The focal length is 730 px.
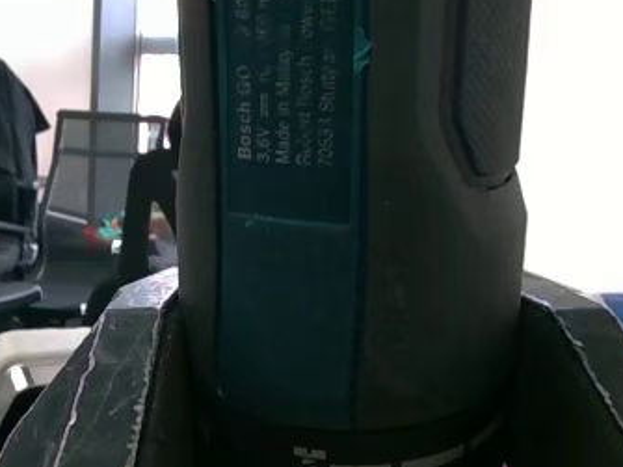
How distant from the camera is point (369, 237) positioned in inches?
2.59

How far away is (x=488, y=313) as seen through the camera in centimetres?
7.3

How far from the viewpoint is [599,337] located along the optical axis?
0.07 meters

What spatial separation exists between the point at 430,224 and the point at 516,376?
0.03 metres

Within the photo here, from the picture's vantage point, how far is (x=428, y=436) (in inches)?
2.93

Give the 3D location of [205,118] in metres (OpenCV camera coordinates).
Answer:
(-0.010, -0.011, 0.068)

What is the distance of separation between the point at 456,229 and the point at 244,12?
0.03 m

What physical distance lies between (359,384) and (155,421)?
0.064ft

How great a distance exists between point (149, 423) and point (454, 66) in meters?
0.04

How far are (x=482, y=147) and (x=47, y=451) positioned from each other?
4.6 cm

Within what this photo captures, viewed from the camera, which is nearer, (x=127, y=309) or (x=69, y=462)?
(x=69, y=462)

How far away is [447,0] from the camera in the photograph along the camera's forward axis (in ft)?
0.20

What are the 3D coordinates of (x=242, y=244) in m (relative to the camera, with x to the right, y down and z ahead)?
(-0.006, 0.001, 0.070)

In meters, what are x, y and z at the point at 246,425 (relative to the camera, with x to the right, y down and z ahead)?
(-0.007, 0.020, 0.076)

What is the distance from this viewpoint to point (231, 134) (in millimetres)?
67

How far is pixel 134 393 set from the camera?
66 millimetres

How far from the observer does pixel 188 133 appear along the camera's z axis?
0.07 m

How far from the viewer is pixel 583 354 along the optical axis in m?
0.07
